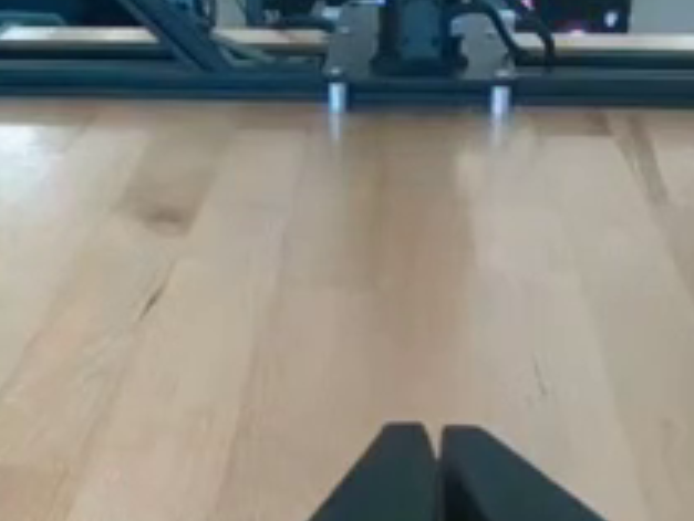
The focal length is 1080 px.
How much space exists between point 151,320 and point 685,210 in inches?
12.26

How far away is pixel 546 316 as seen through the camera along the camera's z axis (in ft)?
1.681

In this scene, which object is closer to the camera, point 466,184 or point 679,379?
point 679,379

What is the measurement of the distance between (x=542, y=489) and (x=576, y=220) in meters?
0.541

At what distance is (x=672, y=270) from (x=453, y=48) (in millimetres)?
297

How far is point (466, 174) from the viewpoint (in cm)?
68.8

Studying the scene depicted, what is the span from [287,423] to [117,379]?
85 mm

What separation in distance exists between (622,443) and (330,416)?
11.7cm

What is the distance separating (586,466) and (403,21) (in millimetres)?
432

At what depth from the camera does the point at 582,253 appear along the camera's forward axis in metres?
0.573

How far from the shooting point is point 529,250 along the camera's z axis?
579 mm

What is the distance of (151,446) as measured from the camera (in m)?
0.428

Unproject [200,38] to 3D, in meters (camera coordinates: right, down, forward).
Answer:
(-0.114, -0.172, 0.858)

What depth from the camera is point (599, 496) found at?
1.275 feet

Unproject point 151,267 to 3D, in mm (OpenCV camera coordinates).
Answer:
(-104, 4, 579)

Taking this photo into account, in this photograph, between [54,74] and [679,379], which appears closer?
[679,379]

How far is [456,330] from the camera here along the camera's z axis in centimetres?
50.5

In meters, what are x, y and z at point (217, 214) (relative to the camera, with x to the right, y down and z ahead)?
(-0.076, -0.026, 0.645)

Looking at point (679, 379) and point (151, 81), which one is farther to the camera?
point (151, 81)

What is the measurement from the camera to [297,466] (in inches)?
16.17

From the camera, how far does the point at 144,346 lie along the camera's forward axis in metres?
0.499
